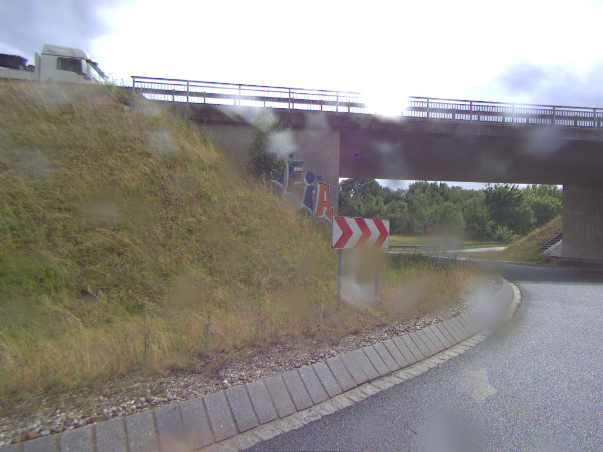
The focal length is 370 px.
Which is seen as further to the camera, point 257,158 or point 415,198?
point 415,198

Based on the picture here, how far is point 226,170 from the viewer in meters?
12.2

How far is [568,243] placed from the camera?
93.1 ft

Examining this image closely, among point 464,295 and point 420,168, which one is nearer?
point 464,295

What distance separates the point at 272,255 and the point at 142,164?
444cm

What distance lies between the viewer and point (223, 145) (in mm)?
16162

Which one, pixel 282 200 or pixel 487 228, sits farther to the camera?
pixel 487 228

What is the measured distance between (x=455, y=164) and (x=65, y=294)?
19976mm

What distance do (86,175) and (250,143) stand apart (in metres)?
5.73

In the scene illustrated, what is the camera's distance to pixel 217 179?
36.7 feet

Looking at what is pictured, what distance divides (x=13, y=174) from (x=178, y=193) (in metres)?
3.58

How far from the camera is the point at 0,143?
385 inches

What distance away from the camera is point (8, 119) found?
11036 millimetres

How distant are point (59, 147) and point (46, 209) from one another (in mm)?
3182

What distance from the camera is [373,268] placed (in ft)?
37.5

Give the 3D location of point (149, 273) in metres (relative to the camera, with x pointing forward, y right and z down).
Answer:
(6.79, -2.75, 0.83)

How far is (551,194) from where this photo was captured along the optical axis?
258ft

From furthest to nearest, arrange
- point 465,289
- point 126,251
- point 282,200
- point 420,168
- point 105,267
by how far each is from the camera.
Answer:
point 420,168
point 282,200
point 465,289
point 126,251
point 105,267

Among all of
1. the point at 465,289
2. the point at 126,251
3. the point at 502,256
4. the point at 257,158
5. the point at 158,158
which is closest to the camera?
the point at 126,251

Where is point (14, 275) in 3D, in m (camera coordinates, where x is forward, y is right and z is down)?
(6.04, -4.58, 0.76)

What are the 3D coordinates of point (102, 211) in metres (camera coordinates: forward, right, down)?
(7.93, -4.19, -0.30)

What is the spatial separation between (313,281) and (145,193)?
4.52 m

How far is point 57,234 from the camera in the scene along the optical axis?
22.9 ft
